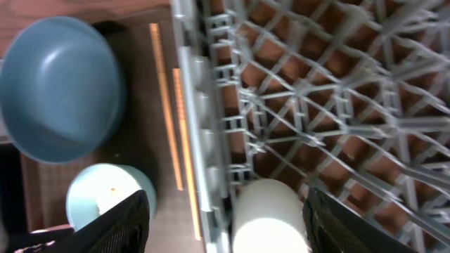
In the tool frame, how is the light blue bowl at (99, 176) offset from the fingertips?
left by 0.182 metres, down by 0.134 metres, forward by 0.198 metres
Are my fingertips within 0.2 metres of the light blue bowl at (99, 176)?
nope
